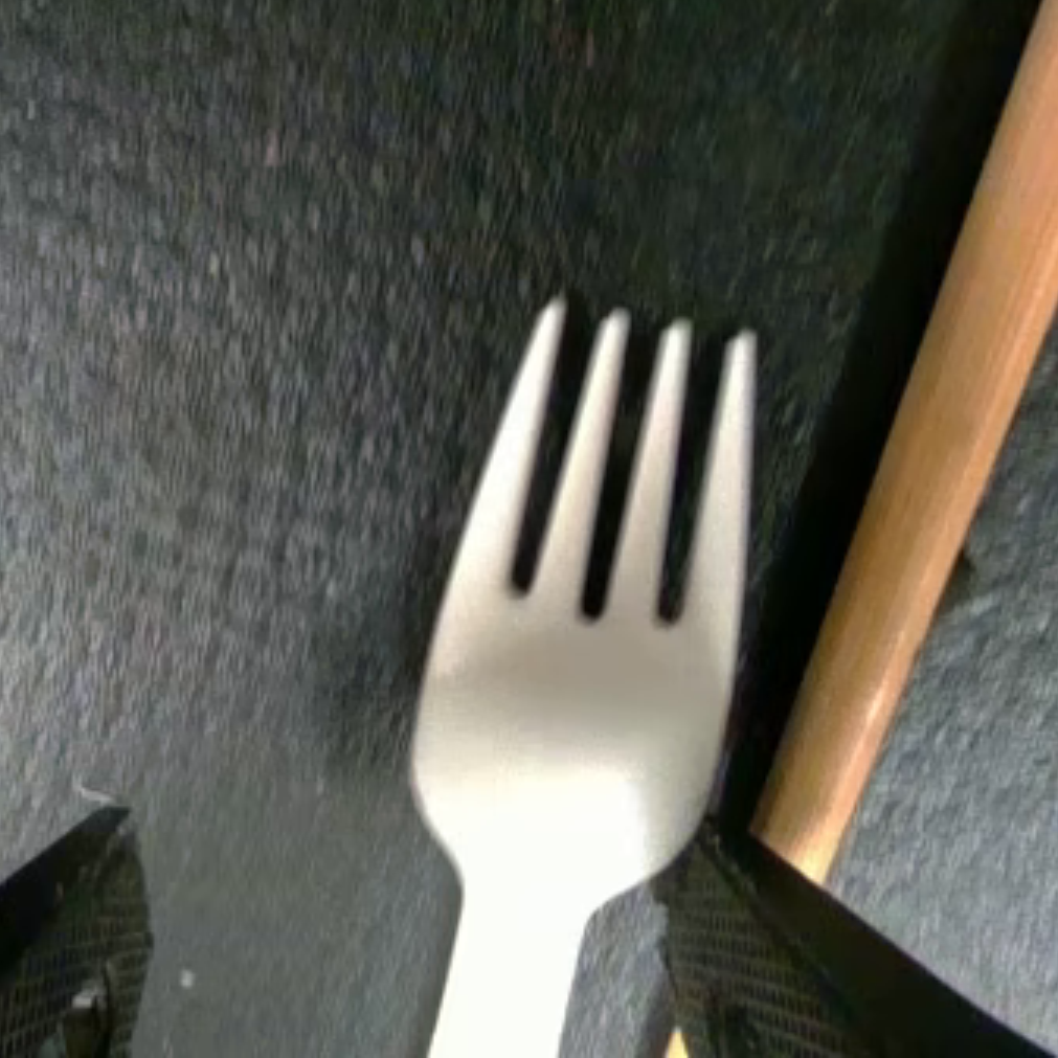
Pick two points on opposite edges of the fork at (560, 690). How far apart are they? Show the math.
Real size: about 2.9 cm
Opposite edges: (428, 668), (722, 717)
Apparent size = sqrt((722 - 428)^2 + (717 - 668)^2) = 298 px
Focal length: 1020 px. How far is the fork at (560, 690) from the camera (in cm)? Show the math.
Distance from the camera = focal length * real size / apparent size = 1020 * 2.9 / 298 = 9.9 cm
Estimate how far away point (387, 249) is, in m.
0.09
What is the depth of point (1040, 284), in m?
0.08
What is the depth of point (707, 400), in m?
0.09
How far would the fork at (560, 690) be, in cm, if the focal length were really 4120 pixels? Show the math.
Distance from the camera = focal length * real size / apparent size = 4120 * 2.9 / 298 = 40.1 cm
